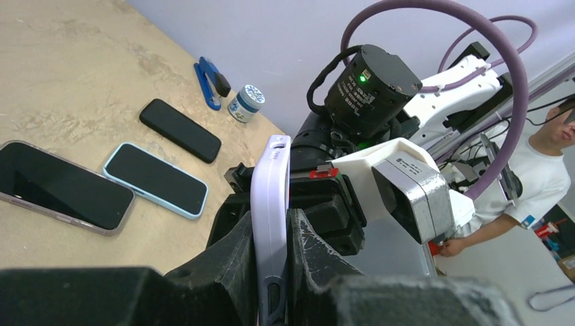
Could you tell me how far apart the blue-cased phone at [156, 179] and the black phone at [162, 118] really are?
That's roughly 14.0cm.
